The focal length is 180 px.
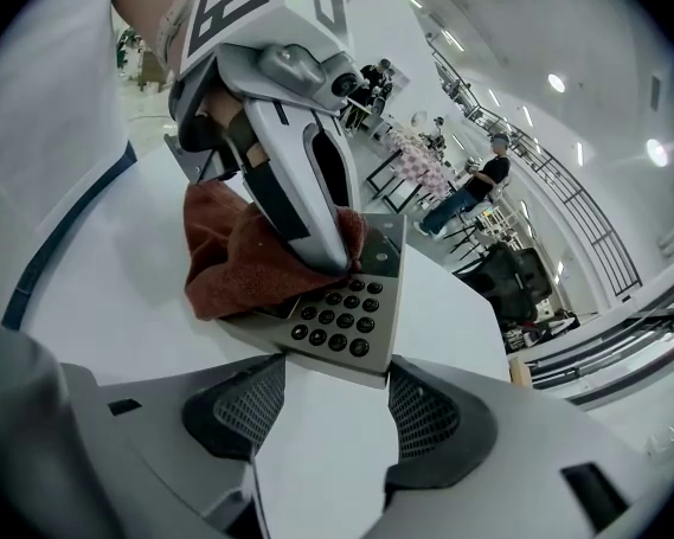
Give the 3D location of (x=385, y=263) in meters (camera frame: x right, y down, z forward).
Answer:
(0.032, -0.004, 0.116)

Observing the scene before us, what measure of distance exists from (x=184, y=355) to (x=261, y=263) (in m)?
0.12

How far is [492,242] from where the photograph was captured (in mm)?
2619

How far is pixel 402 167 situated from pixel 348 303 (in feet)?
6.74

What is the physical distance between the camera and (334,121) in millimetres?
112

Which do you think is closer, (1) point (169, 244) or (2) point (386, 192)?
(1) point (169, 244)

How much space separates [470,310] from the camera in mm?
474

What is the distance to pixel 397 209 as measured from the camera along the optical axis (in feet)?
8.28

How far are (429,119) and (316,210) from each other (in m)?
5.56

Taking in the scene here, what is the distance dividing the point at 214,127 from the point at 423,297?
0.39 metres

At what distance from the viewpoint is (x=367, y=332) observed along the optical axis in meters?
0.09

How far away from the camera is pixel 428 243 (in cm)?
271.5

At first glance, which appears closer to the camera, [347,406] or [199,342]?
[199,342]

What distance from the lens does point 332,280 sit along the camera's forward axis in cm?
10.1

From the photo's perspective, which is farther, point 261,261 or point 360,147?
point 360,147

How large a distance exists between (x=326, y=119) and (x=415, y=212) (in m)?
3.29

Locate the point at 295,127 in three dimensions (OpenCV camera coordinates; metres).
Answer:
(-0.020, -0.070, 0.073)

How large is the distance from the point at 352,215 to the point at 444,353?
13.90 inches

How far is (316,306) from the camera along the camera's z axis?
4.12 inches

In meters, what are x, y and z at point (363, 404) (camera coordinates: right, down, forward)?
(0.032, 0.163, 0.184)

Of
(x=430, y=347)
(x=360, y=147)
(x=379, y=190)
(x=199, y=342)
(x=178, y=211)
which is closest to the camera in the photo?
(x=199, y=342)

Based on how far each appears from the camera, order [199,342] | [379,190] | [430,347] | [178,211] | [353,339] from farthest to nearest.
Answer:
[379,190] → [430,347] → [178,211] → [199,342] → [353,339]

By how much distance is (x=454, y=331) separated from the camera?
364 millimetres
